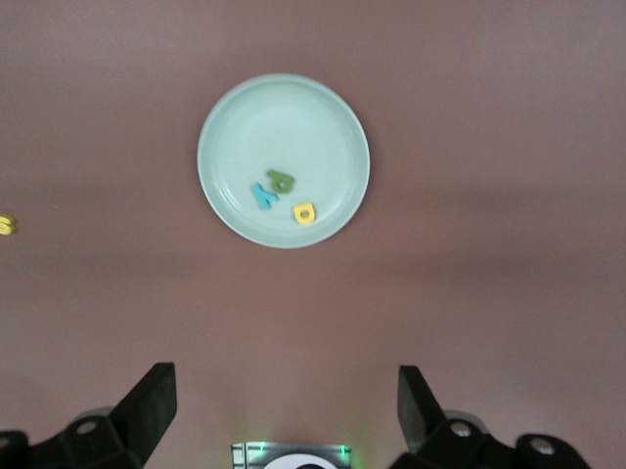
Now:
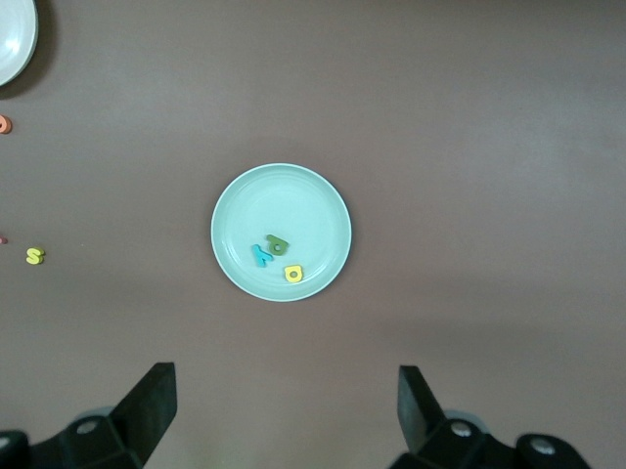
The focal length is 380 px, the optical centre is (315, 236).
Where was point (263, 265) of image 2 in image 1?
[267, 207]
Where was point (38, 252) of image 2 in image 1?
[7, 220]
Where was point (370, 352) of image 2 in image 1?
[402, 293]
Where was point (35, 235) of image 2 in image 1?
[1, 202]
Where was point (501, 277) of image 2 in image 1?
[556, 193]
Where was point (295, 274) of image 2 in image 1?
[307, 213]
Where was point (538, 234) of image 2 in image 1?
[606, 132]
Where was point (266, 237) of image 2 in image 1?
[267, 173]
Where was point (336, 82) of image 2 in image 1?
out of view
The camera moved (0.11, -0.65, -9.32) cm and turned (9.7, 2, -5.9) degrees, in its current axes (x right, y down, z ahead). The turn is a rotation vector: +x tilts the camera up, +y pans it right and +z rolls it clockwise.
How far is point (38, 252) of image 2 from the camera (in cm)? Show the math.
In image 1: (7, 220)
Lens distortion: small
With the camera's turn undone = (7, 220) rotated by (-9.7, -2, 5.9) degrees = (-16, 252)
Disparity in x = -16 − 38 = -54 px
Pixels from centre = -16 − 315 = -331 px
Depth = (focal length × move right − pixels from centre × move ahead) / disparity = (380 × 0.11 − (-331) × (-9.32)) / (-54) = (41.8 − 3084.92) / (-54) = -3043.12 / (-54) = 56.4 cm
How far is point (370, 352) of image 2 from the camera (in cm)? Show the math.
In image 1: (402, 293)
Lens distortion: small
With the camera's turn undone = (402, 293) rotated by (-9.7, -2, 5.9) degrees = (382, 369)
Disparity in y = 369 − 352 = 17 px
Pixels from centre = 369 − 236 = 133 px
Depth = (focal length × move down − pixels from centre × move ahead) / disparity = (380 × (-0.65) − 133 × (-9.32)) / 17 = (-247 − (-1239.56)) / 17 = 992.56 / 17 = 58.4 cm
